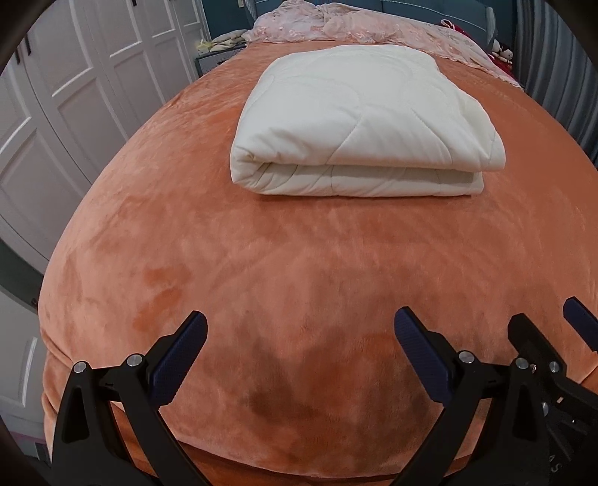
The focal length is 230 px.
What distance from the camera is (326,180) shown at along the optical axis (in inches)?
7.60

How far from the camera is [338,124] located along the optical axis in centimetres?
15.0

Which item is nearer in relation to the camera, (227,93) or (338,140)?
(338,140)

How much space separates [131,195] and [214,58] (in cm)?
168.2

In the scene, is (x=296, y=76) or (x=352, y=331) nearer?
(x=352, y=331)

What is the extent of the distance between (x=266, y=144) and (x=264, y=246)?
0.274ft

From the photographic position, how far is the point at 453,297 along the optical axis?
148mm

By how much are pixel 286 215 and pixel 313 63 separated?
17.0 centimetres

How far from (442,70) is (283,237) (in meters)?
0.91

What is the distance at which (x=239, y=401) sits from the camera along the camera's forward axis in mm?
125

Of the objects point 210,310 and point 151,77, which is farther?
point 151,77

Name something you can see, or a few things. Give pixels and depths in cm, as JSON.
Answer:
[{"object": "orange plush bed cover", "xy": [261, 261], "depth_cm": 18.4}, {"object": "cream quilted blanket", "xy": [358, 119], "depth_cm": 14.7}]

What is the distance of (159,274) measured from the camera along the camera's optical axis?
18.4cm

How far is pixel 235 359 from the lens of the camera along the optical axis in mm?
141

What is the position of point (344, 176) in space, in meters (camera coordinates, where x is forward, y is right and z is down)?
(0.190, 0.039, -0.057)

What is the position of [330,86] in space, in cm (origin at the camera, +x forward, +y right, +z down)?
(16.3, 2.6, -13.3)

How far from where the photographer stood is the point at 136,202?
0.806ft

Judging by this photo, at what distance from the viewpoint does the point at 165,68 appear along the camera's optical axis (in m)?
0.98
